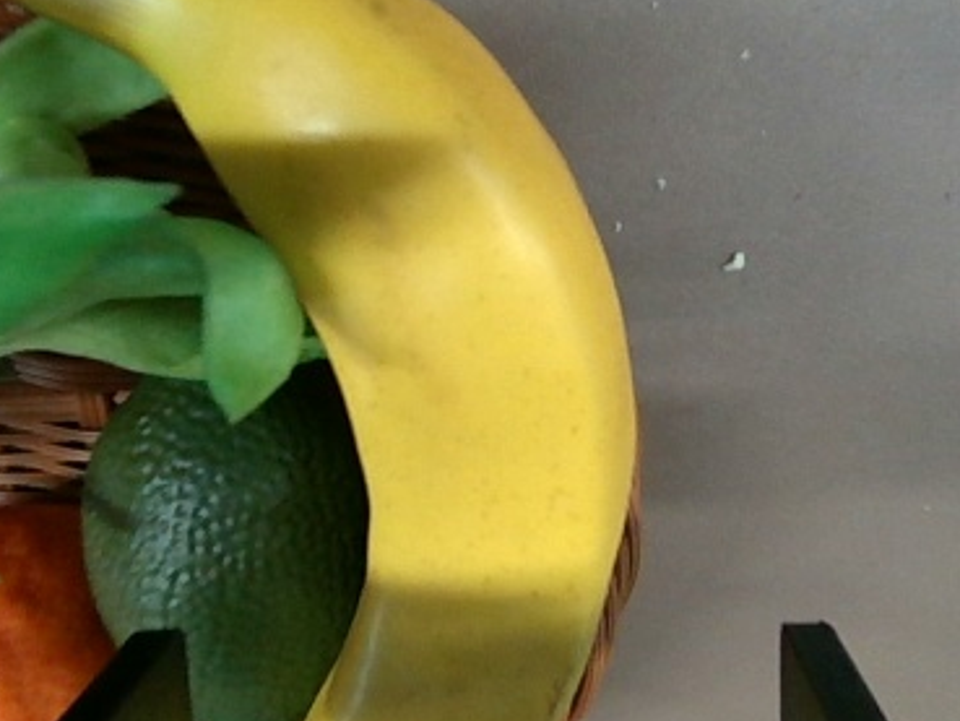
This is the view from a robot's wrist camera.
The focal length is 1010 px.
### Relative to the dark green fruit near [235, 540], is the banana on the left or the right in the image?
Right.

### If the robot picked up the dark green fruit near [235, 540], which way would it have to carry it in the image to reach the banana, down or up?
Up.

